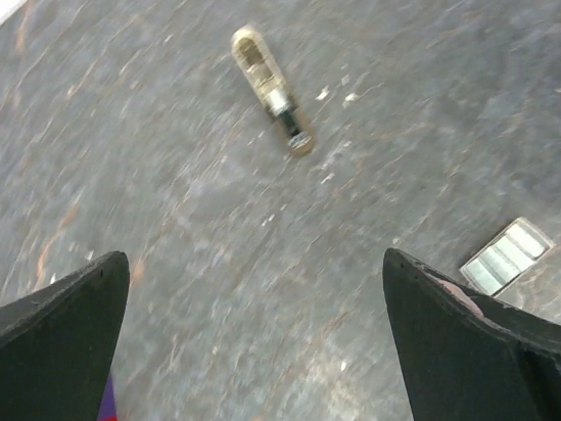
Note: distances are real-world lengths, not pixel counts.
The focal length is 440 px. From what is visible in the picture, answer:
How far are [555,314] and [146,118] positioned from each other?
1.255 feet

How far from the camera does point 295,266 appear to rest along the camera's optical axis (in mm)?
366

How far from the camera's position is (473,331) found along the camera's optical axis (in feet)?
0.289

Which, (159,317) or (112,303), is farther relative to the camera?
(159,317)

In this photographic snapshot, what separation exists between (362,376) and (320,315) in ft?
0.178

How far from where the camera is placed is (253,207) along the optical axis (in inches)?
15.20

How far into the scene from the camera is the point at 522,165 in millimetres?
339

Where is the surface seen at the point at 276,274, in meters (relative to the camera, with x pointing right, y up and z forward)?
(-0.004, -0.053, 0.369)

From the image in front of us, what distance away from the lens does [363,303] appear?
1.141 feet

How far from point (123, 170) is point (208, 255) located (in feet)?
0.421

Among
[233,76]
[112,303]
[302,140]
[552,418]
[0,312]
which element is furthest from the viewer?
[233,76]

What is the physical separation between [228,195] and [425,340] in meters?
0.297

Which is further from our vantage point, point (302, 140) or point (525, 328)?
point (302, 140)

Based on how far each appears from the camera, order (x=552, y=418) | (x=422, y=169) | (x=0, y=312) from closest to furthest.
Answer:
(x=552, y=418), (x=0, y=312), (x=422, y=169)

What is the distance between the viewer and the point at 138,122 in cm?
43.5

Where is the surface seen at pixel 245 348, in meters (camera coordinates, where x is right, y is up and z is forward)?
(-0.029, -0.114, 0.363)

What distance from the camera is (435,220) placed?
347mm

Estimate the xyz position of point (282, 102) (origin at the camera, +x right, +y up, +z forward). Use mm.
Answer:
(1, 92, 374)

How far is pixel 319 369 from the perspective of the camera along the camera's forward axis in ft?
1.135

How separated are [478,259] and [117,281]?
27.4cm

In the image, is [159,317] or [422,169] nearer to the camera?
[422,169]

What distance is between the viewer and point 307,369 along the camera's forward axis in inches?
13.70

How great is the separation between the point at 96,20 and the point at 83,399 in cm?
47.5
